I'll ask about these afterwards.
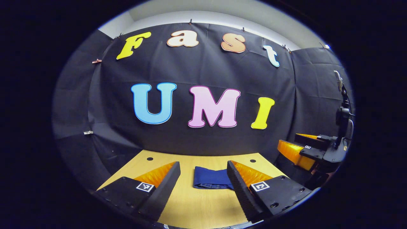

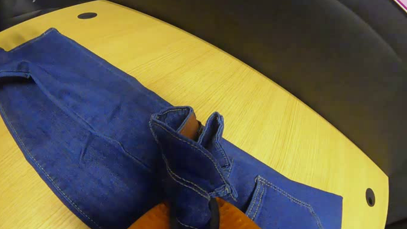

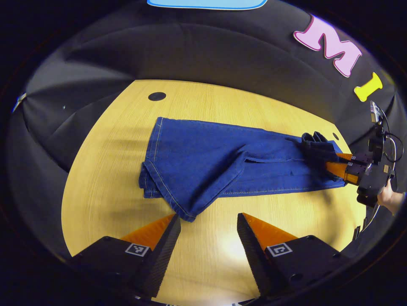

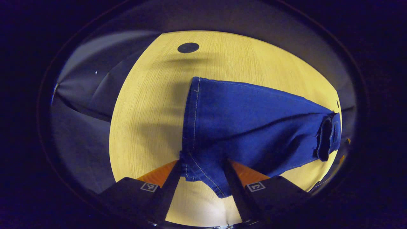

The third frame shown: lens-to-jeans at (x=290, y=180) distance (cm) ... 26
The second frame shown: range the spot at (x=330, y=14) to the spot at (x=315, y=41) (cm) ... 7
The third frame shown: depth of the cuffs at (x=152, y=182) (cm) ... 21
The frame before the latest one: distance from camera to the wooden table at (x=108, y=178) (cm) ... 20
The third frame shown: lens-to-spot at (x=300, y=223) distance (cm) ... 20
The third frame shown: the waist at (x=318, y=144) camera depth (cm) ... 25
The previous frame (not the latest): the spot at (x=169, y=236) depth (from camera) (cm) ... 9
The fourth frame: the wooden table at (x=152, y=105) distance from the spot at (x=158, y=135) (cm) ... 6
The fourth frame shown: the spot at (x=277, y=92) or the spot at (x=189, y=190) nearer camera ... spot at (x=189, y=190)
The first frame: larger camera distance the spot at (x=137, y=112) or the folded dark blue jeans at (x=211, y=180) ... spot at (x=137, y=112)
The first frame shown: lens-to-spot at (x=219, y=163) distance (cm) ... 69
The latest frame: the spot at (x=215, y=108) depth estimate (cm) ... 17
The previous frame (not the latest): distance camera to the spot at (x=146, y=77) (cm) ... 39
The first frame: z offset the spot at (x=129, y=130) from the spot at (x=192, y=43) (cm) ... 10
